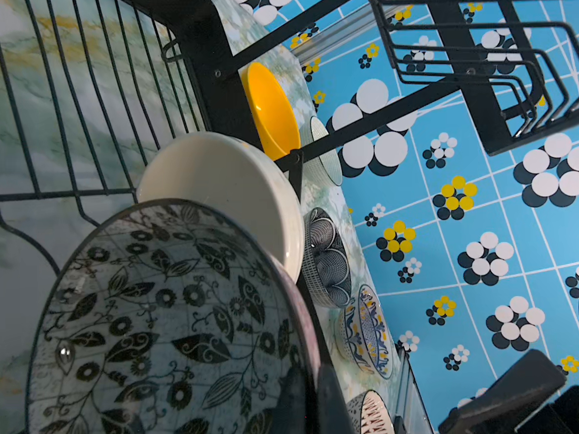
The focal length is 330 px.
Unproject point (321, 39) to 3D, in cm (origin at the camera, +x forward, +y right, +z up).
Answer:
(76.0, 7.7, 39.5)

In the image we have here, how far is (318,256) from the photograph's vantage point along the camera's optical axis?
0.438 meters

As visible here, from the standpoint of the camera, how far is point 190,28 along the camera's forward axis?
310mm

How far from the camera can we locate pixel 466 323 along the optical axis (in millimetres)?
728

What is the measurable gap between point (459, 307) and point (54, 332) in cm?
77.1

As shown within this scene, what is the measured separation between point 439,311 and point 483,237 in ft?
0.595

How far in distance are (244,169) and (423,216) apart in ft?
2.154

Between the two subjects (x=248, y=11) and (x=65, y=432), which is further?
(x=248, y=11)

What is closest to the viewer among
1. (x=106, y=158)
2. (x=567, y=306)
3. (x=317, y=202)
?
(x=106, y=158)

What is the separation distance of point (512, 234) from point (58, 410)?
0.777m

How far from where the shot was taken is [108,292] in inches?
5.62

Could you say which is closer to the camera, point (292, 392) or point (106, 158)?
point (292, 392)

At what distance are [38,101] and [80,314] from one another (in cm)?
12.8

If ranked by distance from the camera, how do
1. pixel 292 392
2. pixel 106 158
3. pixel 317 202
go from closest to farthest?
pixel 292 392
pixel 106 158
pixel 317 202

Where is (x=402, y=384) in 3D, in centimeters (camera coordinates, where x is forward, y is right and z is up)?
(70.0, 23.9, -32.5)

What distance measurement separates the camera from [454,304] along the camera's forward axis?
2.410ft

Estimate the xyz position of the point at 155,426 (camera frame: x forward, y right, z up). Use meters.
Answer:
(0.142, -0.054, -0.079)

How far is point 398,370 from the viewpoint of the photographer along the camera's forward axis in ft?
2.314

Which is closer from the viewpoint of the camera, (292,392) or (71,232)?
(292,392)

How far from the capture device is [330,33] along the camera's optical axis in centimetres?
74.8

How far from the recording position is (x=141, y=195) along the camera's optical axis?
0.689 ft

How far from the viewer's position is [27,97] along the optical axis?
0.190m

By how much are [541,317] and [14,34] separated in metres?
0.878
